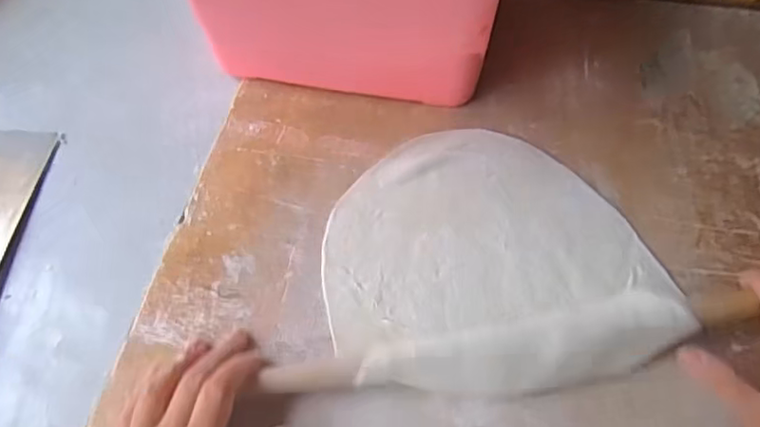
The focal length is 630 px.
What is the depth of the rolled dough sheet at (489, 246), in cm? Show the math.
Opposite edges: (321, 289), (682, 291)
Physical size ≈ 24.5 cm
Apparent size = √((682 − 321)² + (291 − 289)²) = 361 px
Depth = focal length × physical size / apparent size = 630 × 24.5 / 361 = 42.8 cm
